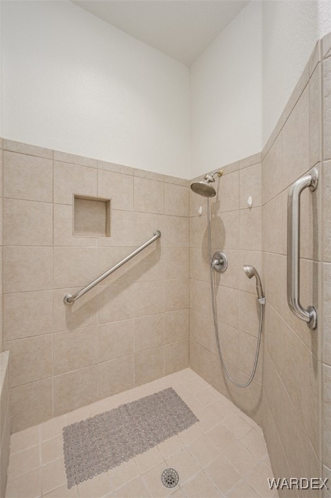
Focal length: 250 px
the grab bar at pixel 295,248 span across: 1.3 in
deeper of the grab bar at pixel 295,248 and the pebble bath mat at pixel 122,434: the pebble bath mat
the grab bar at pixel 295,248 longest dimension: 15.0 in
